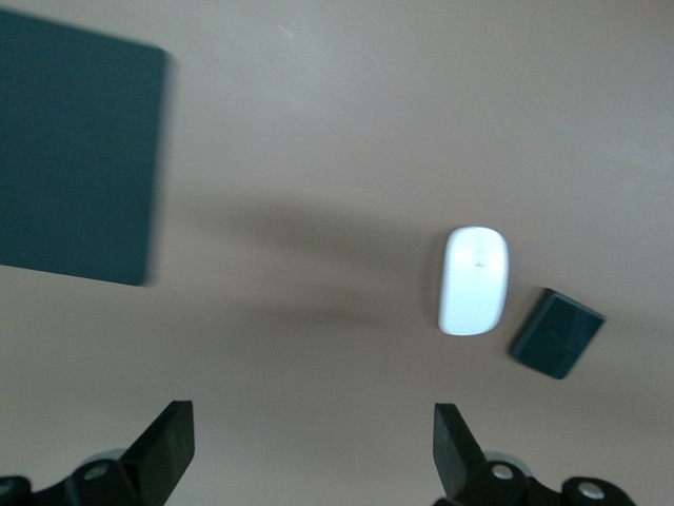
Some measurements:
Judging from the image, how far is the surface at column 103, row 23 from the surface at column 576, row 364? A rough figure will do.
Around 0.56m.

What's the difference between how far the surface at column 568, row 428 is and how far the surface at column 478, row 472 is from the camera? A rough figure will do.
Around 0.38m.

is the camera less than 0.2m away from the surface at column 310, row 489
Nope.

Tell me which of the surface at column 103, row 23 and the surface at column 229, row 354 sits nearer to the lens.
The surface at column 103, row 23.

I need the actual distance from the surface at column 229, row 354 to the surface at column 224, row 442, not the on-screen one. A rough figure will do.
Around 0.11m.

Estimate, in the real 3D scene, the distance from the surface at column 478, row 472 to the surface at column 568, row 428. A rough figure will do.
Around 0.48m.

